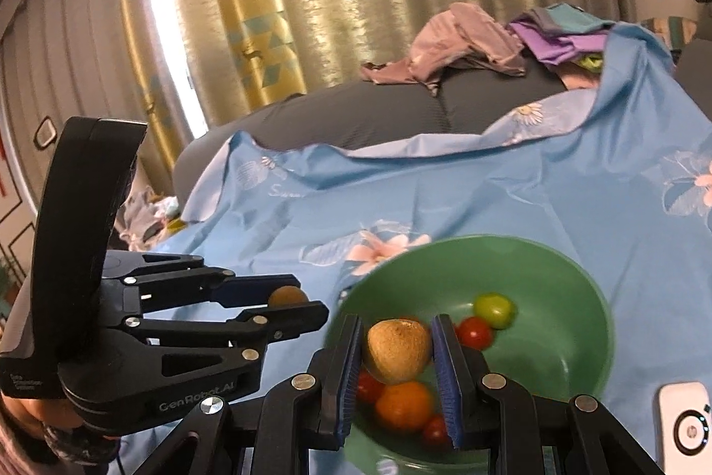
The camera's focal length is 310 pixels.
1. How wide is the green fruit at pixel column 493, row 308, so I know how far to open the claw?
Somewhere near 0.028 metres.
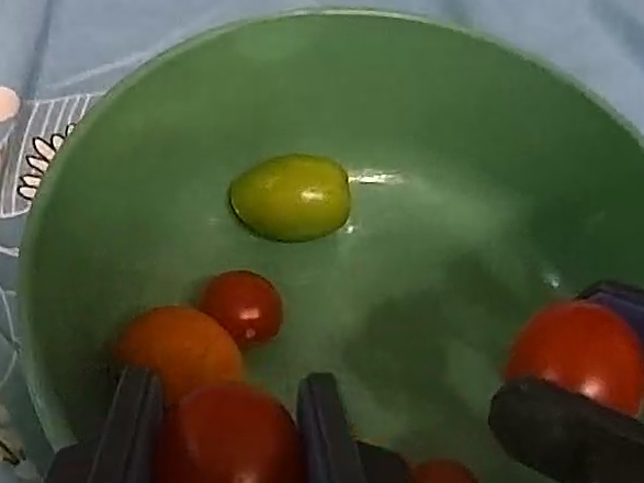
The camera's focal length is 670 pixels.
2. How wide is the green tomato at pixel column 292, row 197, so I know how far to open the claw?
Somewhere near 0.045 metres.
